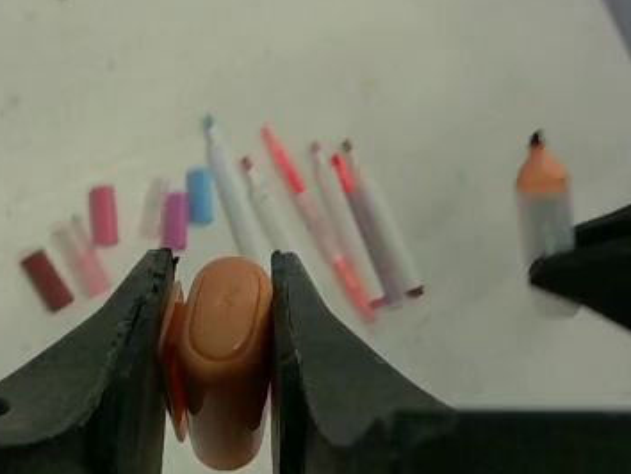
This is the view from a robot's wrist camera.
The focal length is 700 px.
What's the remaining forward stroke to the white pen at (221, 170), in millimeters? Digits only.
177
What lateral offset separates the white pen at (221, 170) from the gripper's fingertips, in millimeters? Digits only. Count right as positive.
-19
